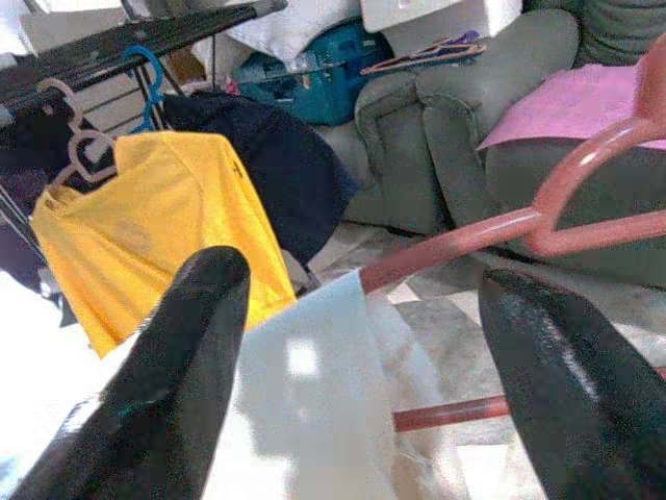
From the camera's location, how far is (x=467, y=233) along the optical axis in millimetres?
179

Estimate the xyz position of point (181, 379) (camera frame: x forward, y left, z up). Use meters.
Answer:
(0.061, 0.023, -0.019)

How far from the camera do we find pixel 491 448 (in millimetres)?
822

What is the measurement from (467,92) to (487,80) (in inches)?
2.08

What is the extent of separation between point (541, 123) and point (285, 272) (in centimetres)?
62.7

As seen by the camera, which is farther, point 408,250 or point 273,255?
point 273,255

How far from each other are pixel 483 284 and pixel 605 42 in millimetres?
1340

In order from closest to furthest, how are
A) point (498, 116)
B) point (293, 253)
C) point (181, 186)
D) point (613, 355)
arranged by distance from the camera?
point (613, 355) → point (181, 186) → point (293, 253) → point (498, 116)

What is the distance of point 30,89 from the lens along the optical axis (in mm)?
579

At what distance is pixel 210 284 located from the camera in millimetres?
82

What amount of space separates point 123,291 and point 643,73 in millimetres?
731

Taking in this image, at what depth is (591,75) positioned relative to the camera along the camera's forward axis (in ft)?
3.30

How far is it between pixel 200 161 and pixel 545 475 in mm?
594

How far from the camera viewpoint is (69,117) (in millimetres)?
639

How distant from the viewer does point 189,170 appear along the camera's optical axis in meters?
0.60

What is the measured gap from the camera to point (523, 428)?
0.08 meters

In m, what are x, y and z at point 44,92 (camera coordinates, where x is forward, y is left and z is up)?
(0.573, 0.403, 0.217)

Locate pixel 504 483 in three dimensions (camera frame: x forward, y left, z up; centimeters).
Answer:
(76.9, -31.0, -43.2)

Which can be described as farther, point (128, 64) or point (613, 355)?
point (128, 64)

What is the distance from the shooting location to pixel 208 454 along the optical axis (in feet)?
0.24

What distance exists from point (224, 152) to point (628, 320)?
940 millimetres

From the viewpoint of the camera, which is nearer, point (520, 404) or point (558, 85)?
point (520, 404)

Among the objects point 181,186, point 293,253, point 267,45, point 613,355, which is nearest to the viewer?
point 613,355
